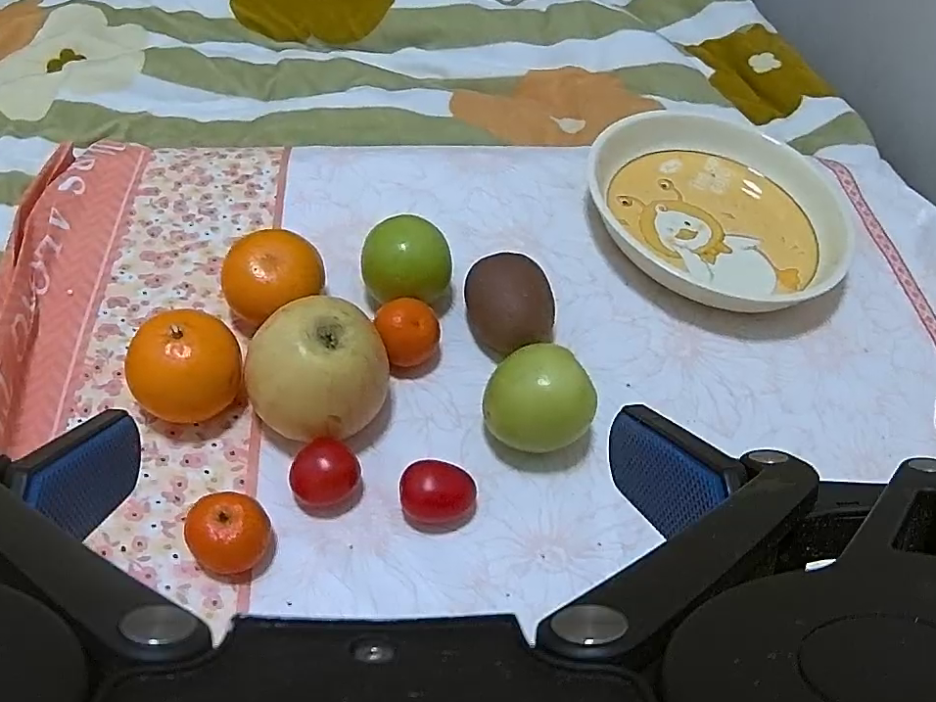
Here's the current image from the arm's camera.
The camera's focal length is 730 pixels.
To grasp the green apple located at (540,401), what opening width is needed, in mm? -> About 54 mm
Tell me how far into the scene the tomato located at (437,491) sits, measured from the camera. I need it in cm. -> About 31.8 cm
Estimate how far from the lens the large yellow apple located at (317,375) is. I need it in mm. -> About 330 mm
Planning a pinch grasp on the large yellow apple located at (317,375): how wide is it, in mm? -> About 69 mm
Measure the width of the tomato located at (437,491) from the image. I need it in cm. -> About 3.5 cm
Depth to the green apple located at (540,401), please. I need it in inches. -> About 13.0 in
